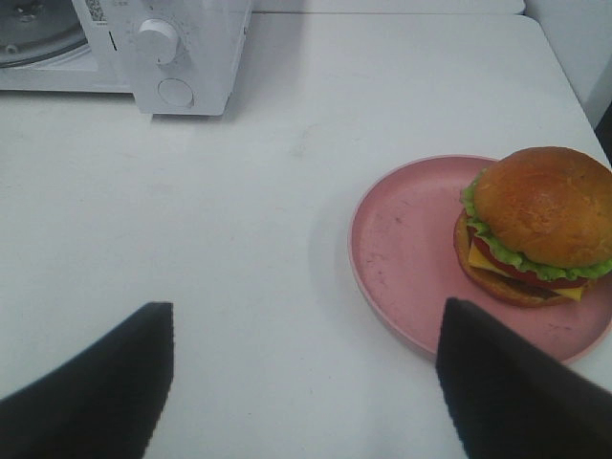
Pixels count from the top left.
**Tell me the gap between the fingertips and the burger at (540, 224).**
24.8 centimetres

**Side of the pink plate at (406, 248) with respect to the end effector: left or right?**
Right

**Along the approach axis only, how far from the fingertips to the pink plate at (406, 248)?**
27.4 centimetres

